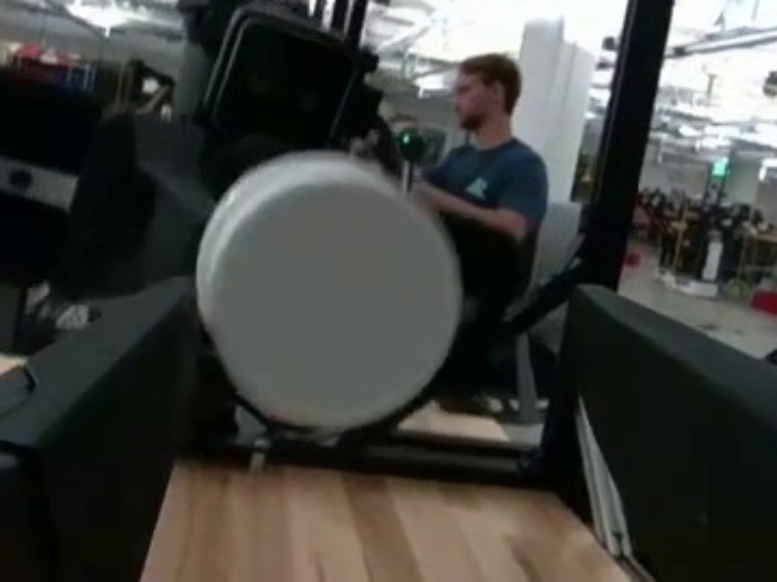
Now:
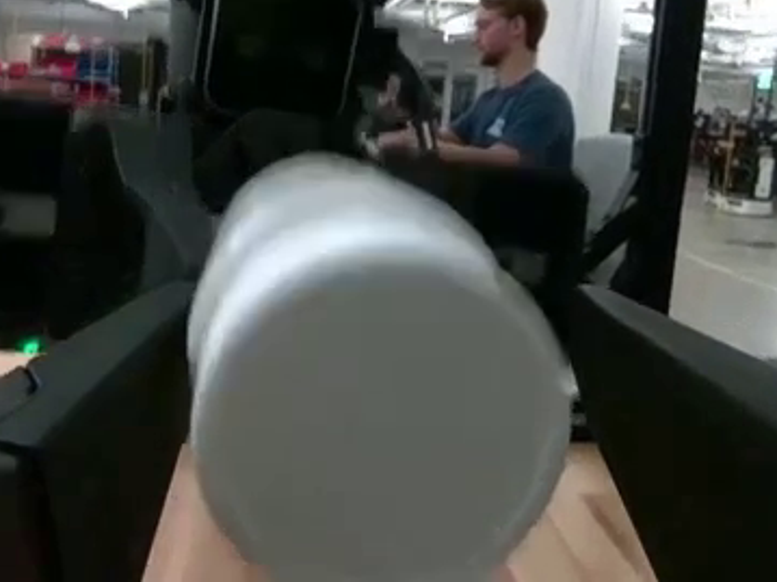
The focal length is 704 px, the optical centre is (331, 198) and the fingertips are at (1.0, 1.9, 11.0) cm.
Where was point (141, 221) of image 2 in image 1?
[150, 203]
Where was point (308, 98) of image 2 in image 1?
[298, 131]
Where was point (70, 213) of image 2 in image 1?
[88, 192]
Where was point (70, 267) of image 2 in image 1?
[82, 234]
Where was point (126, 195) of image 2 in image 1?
[138, 182]
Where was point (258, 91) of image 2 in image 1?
[257, 120]
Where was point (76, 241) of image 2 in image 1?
[91, 216]
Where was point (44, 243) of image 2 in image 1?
[62, 212]
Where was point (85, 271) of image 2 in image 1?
[95, 237]
